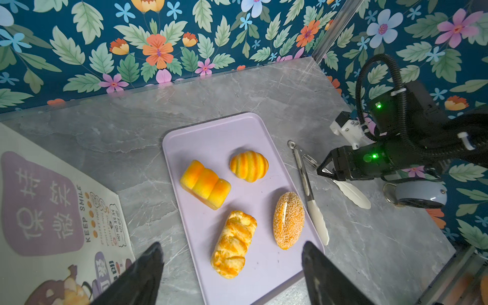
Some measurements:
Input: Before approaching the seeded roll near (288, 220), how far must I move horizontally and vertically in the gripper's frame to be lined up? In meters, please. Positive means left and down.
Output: -0.109, 0.184
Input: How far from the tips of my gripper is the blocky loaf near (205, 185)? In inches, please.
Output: 8.9
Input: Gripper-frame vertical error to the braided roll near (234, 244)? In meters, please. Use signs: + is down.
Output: 0.190
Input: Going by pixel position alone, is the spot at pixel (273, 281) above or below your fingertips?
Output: below
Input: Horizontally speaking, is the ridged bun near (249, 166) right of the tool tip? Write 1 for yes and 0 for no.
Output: 1
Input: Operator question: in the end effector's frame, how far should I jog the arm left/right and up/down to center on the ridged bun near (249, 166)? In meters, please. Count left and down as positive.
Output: -0.030, 0.109
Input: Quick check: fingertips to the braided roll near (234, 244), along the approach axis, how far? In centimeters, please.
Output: 14.5
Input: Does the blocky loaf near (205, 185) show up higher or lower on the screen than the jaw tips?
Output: higher
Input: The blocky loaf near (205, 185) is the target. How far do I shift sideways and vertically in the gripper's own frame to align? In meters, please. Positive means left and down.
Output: 0.056, 0.102
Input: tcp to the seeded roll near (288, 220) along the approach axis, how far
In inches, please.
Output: 7.5
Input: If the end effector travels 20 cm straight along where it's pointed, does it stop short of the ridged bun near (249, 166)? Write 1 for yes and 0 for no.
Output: 1
